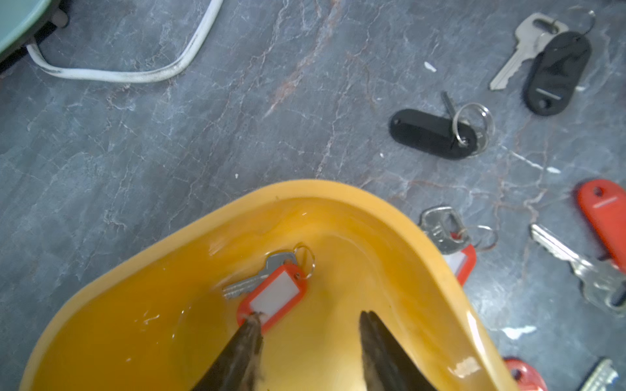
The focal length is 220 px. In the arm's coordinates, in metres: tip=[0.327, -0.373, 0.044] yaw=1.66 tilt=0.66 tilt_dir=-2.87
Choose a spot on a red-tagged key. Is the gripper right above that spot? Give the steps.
Red-tagged key: pixel (274, 294)
Where the gripper would land: (319, 300)
Error right in the picture ≈ -0.026 m
Error up in the picture ≈ 0.003 m
Picture right, in the arm's axes = (cos(yaw), sin(yaw)) = (cos(1.66), sin(1.66)) = (-0.089, 0.996)
Picture up, in the arm's axes = (-sin(yaw), cos(yaw)) = (-0.996, -0.089)
Move = error right × picture right + error up × picture up = -0.026 × (-0.089, 0.996) + 0.003 × (-0.996, -0.089) = (-0.001, -0.026) m
Target = tip + move = (0.327, -0.373) + (-0.001, -0.026) = (0.326, -0.399) m
Distance to move = √((-0.001)² + (-0.026)²) = 0.026 m
Lined up (within 0.02 m)? 0.026 ≥ 0.02, so no
